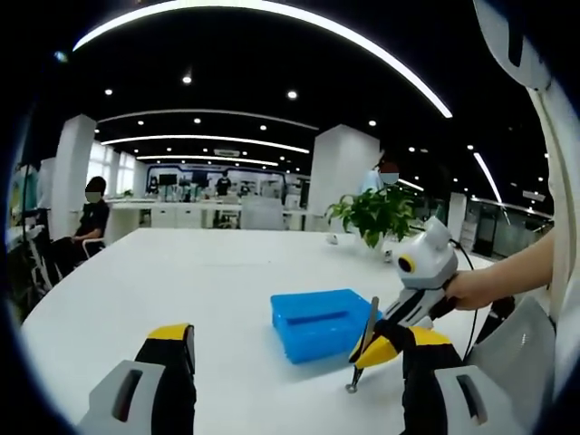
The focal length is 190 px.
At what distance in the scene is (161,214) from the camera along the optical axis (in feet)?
7.03

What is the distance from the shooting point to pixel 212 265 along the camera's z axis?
541 mm

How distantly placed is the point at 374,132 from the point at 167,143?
5.51 m

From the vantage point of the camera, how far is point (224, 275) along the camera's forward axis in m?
0.48

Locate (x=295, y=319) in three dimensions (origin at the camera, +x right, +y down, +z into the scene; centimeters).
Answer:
(-0.8, 15.3, 32.9)

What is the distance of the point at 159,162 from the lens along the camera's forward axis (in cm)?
431.2

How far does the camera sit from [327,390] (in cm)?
18.1

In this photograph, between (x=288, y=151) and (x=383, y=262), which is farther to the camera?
(x=288, y=151)

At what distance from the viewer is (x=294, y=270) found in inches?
23.38

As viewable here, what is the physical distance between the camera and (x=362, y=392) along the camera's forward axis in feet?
0.57

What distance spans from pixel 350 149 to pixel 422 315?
3.57m

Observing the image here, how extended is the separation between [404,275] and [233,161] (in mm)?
5450

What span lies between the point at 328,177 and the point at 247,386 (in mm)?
3564

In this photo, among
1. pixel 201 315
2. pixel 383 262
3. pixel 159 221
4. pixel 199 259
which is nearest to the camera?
pixel 201 315

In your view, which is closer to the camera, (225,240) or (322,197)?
(225,240)

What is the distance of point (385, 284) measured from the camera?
0.54 meters

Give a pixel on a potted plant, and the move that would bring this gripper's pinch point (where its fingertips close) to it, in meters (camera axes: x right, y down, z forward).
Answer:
(375,213), offset (0.290, -0.148, 0.583)

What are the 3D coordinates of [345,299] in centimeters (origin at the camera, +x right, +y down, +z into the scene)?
(9.3, 12.8, 36.5)
